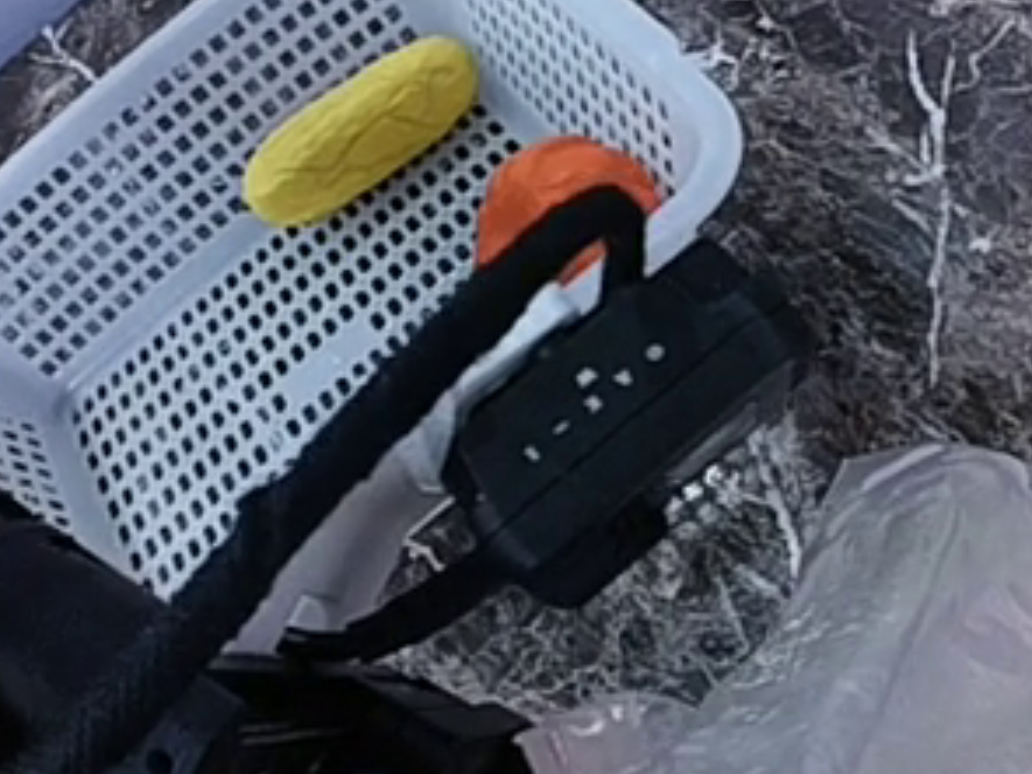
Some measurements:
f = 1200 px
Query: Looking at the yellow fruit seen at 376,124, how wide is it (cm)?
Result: 4.6 centimeters
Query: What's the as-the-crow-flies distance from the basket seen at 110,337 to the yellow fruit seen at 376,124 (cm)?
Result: 17.3 centimeters
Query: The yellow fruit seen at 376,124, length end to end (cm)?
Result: 12.2 centimeters
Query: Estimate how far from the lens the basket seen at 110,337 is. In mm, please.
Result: 543 millimeters
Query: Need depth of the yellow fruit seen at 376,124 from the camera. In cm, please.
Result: 51.6 centimeters
